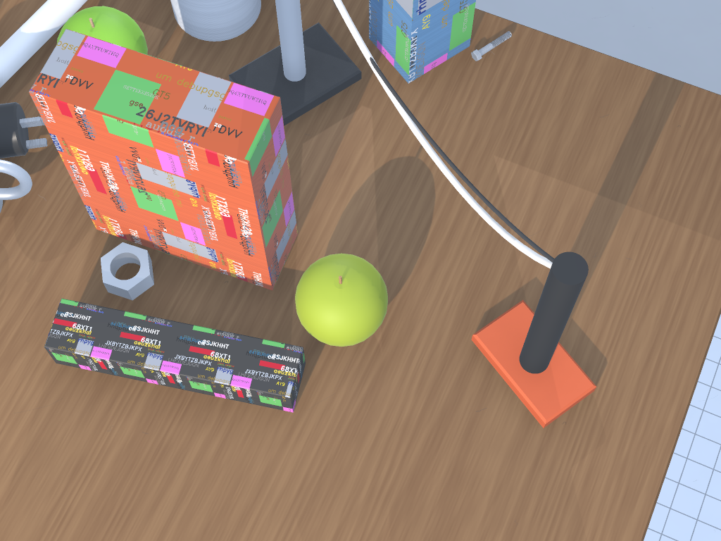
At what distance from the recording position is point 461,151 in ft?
3.221

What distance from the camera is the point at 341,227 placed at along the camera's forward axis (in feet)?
3.122

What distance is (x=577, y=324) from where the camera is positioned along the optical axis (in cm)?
91.4

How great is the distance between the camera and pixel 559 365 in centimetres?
88.3

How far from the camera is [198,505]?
854 mm

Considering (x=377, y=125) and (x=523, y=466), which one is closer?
(x=523, y=466)

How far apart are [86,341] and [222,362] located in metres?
0.108

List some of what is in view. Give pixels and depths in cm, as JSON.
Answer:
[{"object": "nut", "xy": [120, 259], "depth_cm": 92.9}, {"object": "bolt", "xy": [490, 46], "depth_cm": 101.9}]

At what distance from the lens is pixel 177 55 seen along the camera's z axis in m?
1.026

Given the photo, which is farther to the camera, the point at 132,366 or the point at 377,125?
the point at 377,125

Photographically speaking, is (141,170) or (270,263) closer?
(141,170)

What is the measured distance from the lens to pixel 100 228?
3.106ft

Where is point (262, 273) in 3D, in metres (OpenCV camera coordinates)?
(-0.078, 0.003, 0.901)

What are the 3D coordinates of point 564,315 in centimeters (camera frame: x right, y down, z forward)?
(14.0, 3.1, 77.2)

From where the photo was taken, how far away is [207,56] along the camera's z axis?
102.5 cm

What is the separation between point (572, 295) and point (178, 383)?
323 mm

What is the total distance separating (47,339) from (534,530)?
40.1cm

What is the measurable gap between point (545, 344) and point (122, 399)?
0.335 m
